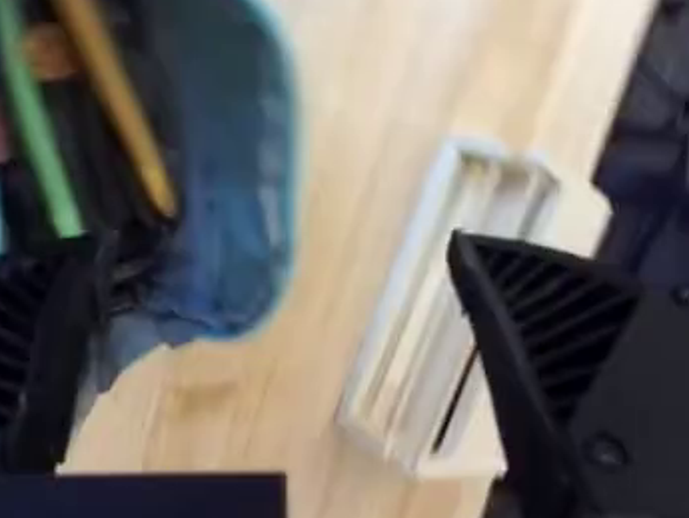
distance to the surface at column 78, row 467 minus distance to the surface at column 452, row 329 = -105 mm
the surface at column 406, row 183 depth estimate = 416 mm
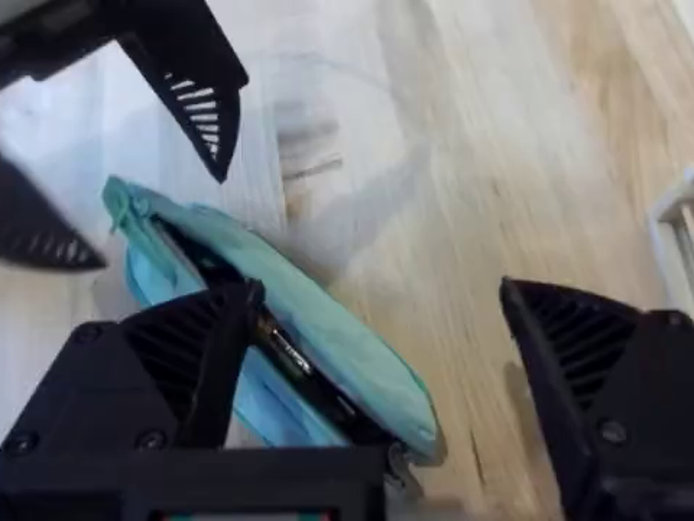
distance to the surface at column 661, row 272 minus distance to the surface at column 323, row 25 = -118 mm
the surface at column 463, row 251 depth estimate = 350 mm
